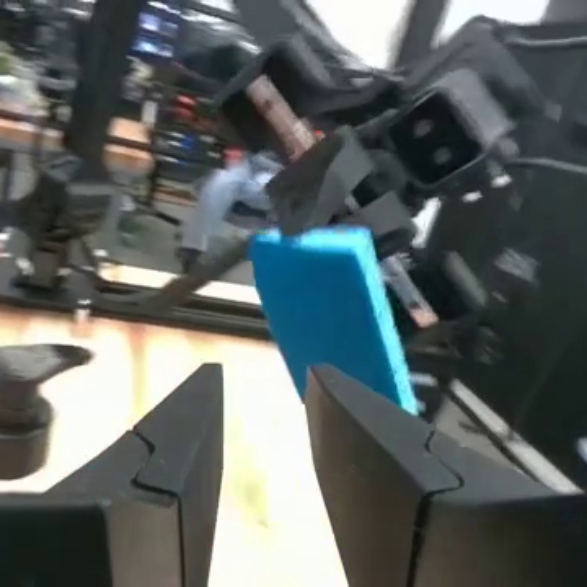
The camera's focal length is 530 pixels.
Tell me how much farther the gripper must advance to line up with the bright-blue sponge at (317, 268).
~11.2 centimeters.
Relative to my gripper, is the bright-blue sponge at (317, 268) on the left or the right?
Right.
